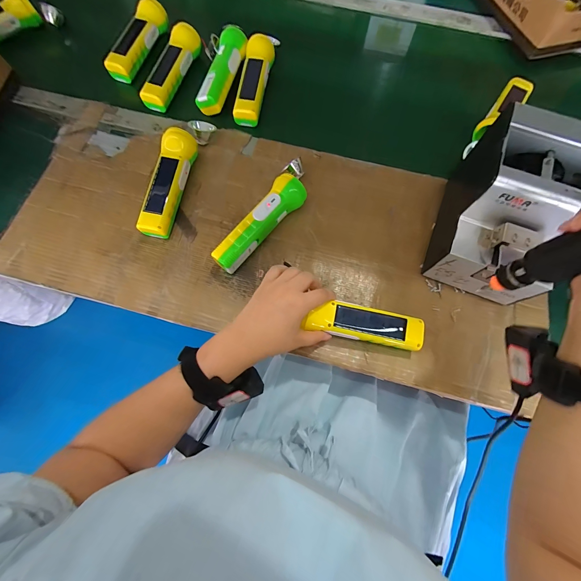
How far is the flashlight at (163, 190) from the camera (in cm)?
42.6
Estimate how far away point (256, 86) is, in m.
0.481
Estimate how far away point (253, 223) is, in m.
0.384
